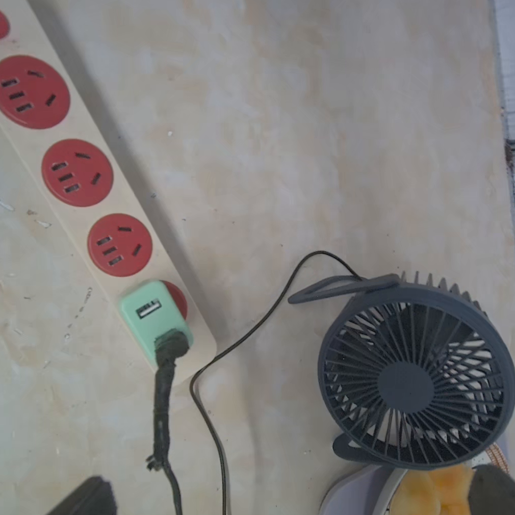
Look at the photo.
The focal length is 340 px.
Prompt: Does the mint-green adapter lie within pixel columns 0 to width / 2?
Response: yes

Prompt: If a divider were set up midway between the mint-green adapter and the dark blue-grey desk fan, which compartment would the mint-green adapter end up in, from the camera's view: left or right?
Response: left

Prompt: To get the dark blue-grey desk fan out of the picture by the shortest sideways route, do I slide it left or right?
Response: right

